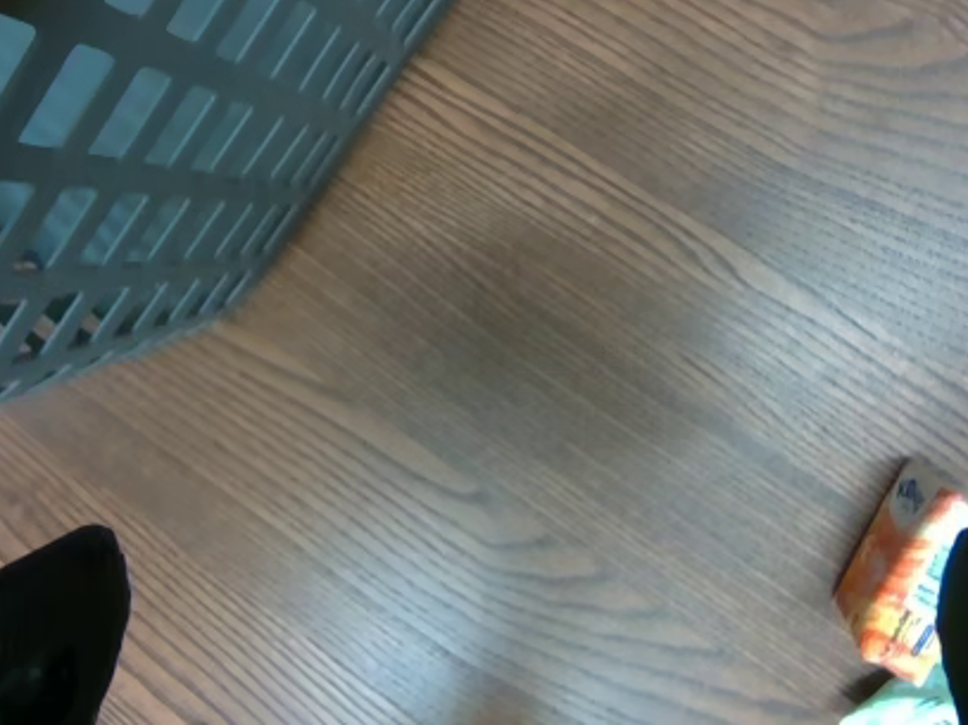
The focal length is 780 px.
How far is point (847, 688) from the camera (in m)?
0.349
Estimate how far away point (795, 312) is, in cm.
34.7
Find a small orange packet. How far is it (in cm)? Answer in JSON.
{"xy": [890, 581], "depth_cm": 29.8}
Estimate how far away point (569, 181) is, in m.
0.362
